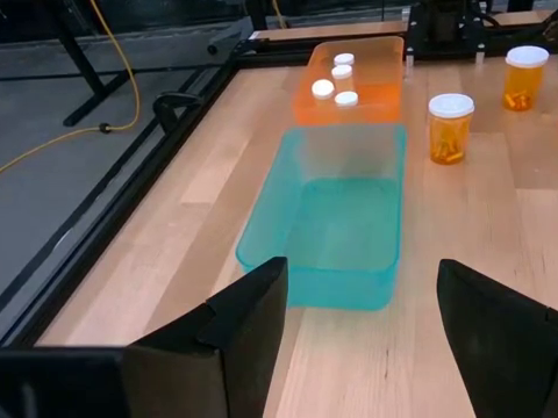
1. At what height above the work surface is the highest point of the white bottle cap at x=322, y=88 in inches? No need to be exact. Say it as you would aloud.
Three inches.
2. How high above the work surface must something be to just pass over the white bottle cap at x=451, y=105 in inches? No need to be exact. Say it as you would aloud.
Three inches.
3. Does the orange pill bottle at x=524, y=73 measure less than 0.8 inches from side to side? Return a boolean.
False
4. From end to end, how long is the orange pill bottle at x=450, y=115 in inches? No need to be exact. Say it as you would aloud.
Three inches.
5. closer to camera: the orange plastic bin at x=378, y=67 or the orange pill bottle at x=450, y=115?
The orange pill bottle.
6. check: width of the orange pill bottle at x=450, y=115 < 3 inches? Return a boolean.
True
